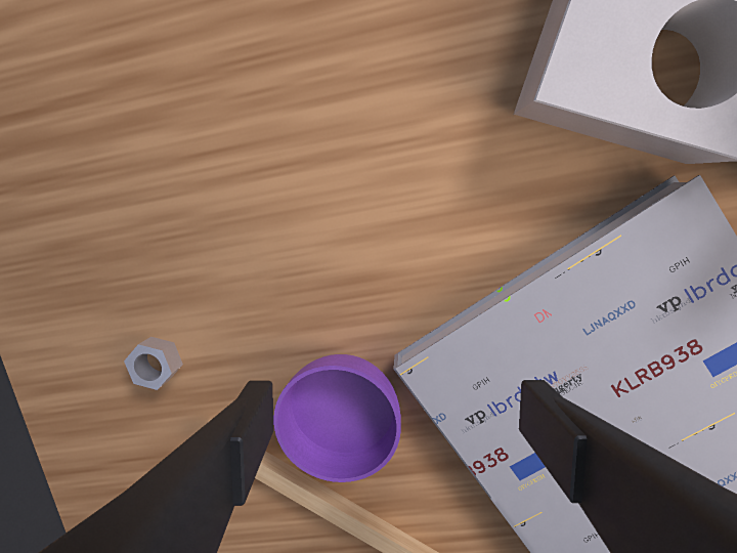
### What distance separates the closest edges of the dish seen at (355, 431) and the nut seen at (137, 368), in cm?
5 centimeters

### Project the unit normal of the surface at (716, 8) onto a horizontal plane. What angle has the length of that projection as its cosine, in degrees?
0 degrees

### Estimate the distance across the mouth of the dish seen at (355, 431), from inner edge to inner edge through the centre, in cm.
5 centimeters

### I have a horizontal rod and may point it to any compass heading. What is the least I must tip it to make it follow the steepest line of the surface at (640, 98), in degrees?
0 degrees

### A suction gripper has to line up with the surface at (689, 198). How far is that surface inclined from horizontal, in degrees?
0 degrees

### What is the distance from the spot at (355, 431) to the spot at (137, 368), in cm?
10 centimeters

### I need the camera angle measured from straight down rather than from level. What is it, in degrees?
13 degrees

